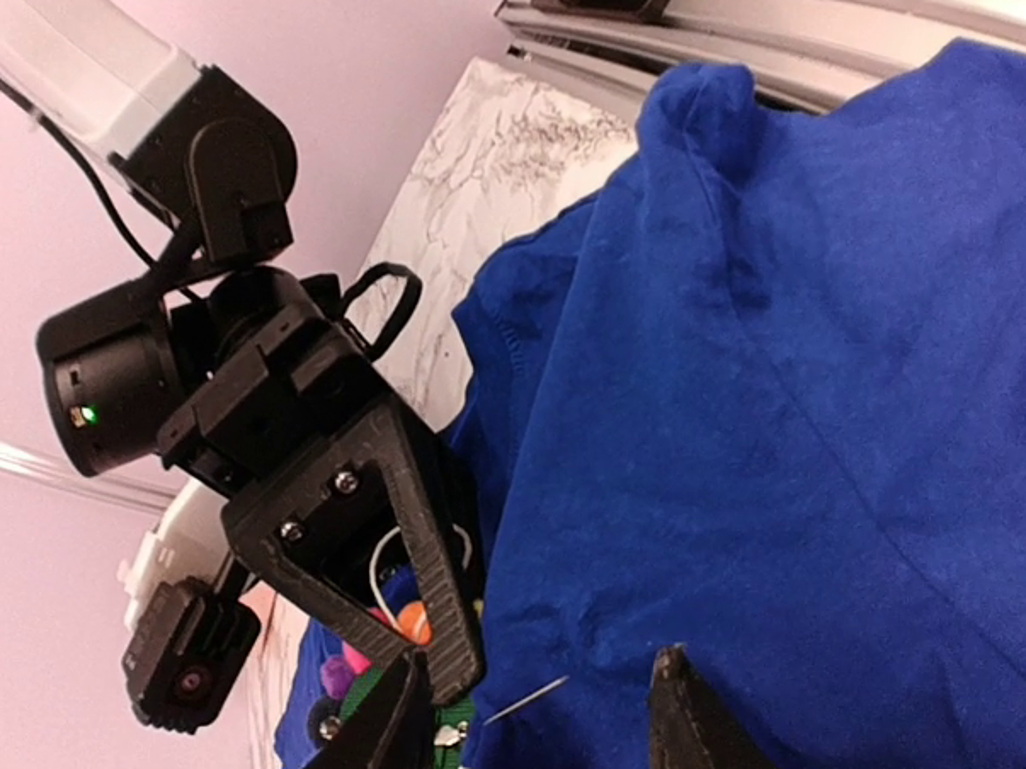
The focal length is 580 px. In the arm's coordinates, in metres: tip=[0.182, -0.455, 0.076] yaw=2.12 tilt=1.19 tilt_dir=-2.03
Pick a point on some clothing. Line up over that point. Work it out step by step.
Clothing: pixel (773, 427)
Going straight down, the gripper lands at: (655, 669)
Offset right in the image ≈ 0.026 m
Offset up in the image ≈ 0.050 m
Image right, in the arm's axes = (cos(yaw), sin(yaw)) = (cos(2.12), sin(2.12)) = (-0.522, 0.853)
Image up, in the arm's axes = (-sin(yaw), cos(yaw)) = (-0.853, -0.522)
Move = offset right × image right + offset up × image up = 0.026 × (-0.522, 0.853) + 0.050 × (-0.853, -0.522) = (-0.056, -0.004) m
Goal = tip + move = (0.182, -0.455) + (-0.056, -0.004) = (0.126, -0.459) m
Length of the move = √((-0.056)² + (-0.004)²) = 0.056 m
Lined up before the move (within 0.02 m)? 0.056 ≥ 0.02, so no
